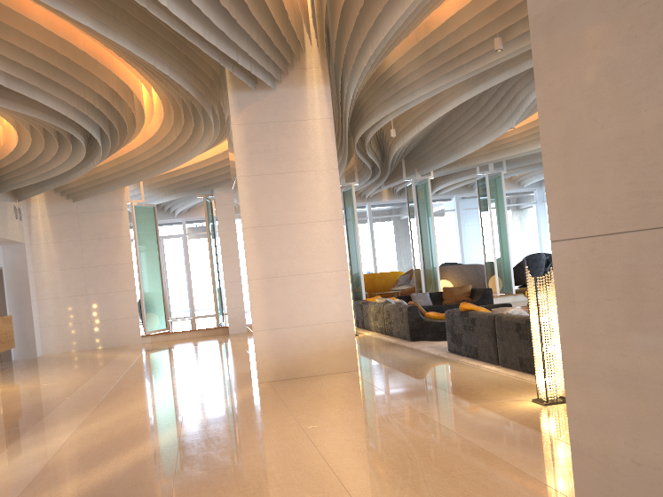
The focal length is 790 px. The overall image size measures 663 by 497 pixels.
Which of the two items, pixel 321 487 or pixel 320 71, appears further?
pixel 320 71

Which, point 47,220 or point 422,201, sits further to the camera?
point 422,201

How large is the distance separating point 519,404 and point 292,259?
393 cm

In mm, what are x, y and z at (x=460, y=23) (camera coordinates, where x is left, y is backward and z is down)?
(-1436, -8887, -2505)

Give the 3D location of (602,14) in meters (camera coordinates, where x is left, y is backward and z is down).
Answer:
(-0.36, -1.06, -0.31)

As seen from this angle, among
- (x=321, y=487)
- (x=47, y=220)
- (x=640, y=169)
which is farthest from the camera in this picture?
(x=47, y=220)

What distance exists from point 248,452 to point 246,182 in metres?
4.51

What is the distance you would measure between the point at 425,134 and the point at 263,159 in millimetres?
7655

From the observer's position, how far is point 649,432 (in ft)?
3.35

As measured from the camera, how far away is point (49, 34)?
822 cm

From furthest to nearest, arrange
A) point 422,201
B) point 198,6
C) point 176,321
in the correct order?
1. point 176,321
2. point 422,201
3. point 198,6

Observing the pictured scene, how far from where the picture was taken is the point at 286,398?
8.05 meters

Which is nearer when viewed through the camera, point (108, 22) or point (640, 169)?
point (640, 169)

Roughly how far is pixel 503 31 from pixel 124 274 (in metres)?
12.5

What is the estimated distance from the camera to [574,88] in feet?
3.76

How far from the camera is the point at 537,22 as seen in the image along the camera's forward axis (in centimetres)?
125

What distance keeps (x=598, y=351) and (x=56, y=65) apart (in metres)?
8.46

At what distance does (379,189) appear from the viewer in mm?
23580

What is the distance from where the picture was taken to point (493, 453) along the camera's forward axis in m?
4.91

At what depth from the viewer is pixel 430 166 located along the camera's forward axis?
19496 millimetres

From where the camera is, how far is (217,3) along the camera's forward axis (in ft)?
24.2

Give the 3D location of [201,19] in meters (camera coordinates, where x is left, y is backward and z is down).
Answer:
(1.19, -7.29, -2.09)

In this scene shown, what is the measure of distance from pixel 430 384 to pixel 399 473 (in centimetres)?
335
